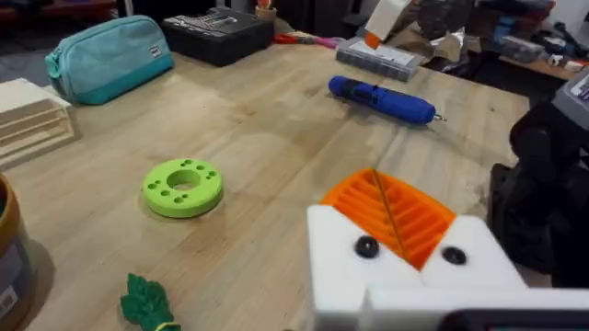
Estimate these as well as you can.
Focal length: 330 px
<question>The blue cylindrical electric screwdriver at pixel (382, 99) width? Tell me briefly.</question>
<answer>It's about 4.5 centimetres across.</answer>
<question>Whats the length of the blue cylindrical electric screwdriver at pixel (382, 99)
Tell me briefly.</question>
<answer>close to 22.6 centimetres</answer>
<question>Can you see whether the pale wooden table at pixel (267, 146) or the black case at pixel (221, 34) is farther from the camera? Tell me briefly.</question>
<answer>I think the black case.</answer>
